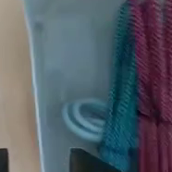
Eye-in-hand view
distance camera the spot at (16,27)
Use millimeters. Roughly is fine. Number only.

202

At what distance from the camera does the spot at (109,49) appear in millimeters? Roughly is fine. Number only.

209

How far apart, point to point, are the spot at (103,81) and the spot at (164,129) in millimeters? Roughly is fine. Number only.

57

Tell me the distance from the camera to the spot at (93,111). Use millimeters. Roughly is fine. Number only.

192

